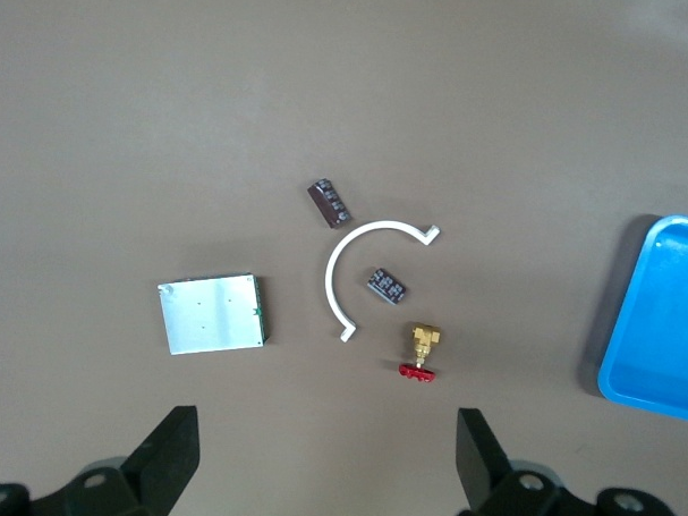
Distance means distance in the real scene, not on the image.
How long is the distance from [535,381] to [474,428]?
0.554 m

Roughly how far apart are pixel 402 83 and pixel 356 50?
0.240 ft

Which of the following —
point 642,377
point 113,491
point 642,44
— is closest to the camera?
point 113,491

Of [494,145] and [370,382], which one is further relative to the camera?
[370,382]

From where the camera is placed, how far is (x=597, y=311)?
600 mm

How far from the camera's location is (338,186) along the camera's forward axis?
0.595 meters

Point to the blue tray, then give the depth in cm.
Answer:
(657, 329), 59.7 cm

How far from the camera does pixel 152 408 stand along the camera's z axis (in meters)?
0.650

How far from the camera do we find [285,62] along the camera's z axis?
1.893 ft

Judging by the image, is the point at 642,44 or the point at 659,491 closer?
the point at 642,44

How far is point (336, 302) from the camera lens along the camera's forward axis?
23.53 inches

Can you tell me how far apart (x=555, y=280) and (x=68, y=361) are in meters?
0.708

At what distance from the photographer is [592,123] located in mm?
568

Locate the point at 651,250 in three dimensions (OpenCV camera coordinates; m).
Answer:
(0.396, -0.010, 0.552)

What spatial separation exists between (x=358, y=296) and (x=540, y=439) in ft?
1.119

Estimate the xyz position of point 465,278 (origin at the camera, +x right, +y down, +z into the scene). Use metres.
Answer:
(0.168, 0.028, 0.603)

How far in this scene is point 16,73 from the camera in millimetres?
595

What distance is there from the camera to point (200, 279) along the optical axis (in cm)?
58.8
